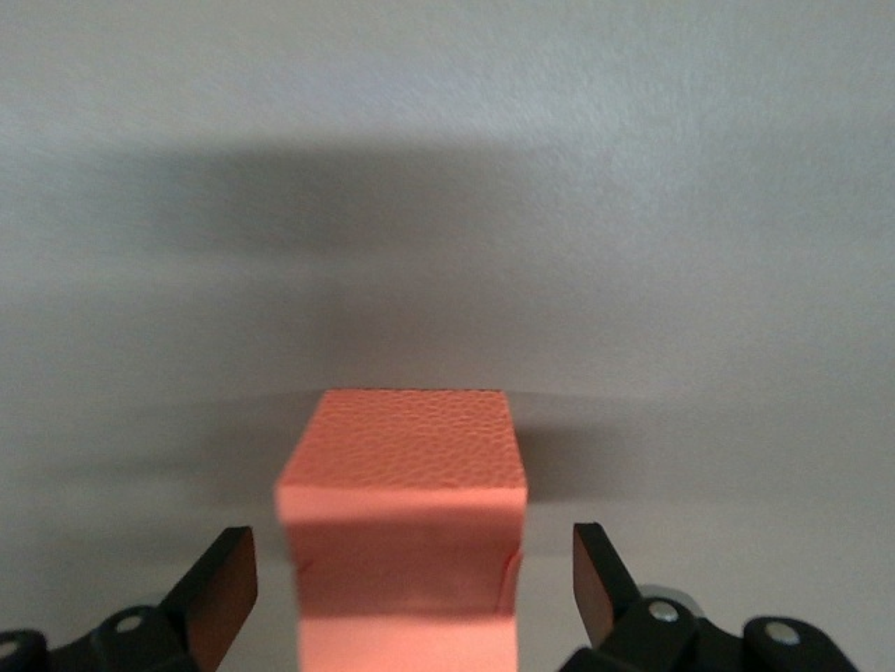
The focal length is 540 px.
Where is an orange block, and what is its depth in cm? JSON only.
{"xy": [402, 490], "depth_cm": 12.7}
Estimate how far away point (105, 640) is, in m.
0.10
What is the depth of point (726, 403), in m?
0.17
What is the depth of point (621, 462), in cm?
17.5
